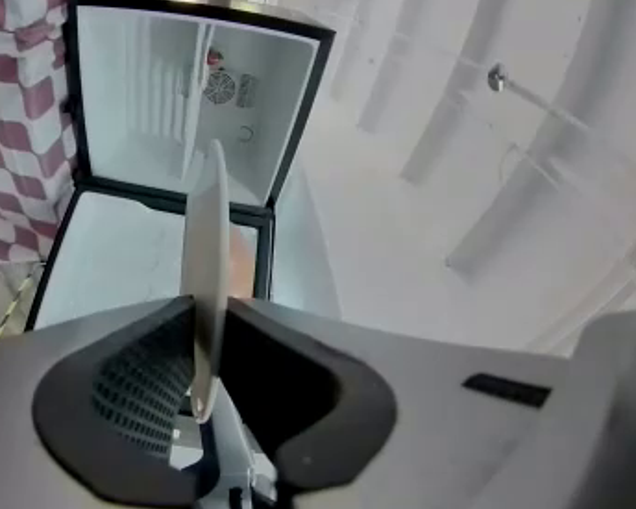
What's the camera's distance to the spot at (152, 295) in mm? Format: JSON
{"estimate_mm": 474}
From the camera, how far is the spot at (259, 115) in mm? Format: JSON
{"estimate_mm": 649}
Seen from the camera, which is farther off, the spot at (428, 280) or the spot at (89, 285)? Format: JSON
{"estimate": "spot at (428, 280)"}
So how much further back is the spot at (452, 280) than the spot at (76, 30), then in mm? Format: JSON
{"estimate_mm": 2825}
